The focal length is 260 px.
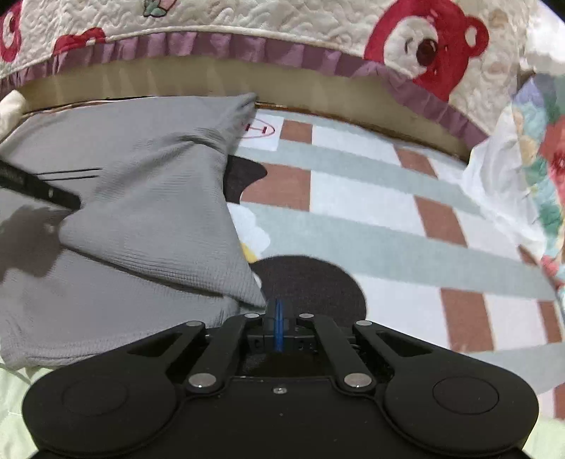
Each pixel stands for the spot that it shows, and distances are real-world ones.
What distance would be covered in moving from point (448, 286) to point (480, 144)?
0.328m

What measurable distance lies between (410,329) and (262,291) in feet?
0.417

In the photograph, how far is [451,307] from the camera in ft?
0.691

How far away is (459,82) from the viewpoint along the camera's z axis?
29.9 cm

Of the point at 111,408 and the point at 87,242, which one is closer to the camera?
the point at 111,408

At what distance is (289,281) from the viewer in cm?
20.9

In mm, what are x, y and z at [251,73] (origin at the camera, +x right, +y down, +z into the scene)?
(-46, -283, 370)

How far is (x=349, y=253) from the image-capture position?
0.770 ft

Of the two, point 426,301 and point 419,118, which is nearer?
point 426,301

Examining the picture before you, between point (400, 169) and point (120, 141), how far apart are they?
1.322 feet

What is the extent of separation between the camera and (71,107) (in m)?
0.392

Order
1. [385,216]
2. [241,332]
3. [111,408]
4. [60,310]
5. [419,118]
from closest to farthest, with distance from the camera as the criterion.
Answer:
[111,408], [241,332], [60,310], [385,216], [419,118]

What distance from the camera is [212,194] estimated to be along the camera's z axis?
0.222 meters

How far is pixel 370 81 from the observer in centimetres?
34.6

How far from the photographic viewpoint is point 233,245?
197mm

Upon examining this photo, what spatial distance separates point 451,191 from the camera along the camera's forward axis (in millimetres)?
333

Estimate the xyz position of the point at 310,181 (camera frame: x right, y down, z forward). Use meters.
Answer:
(0.035, -0.071, 0.290)

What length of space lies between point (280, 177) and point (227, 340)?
0.235 m

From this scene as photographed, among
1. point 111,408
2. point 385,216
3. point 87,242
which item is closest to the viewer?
point 111,408

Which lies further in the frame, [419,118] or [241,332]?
[419,118]

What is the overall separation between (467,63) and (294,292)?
0.447 meters

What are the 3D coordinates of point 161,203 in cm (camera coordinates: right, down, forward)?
(-10.5, -3.7, 21.9)

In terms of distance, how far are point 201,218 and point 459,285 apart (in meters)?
0.260
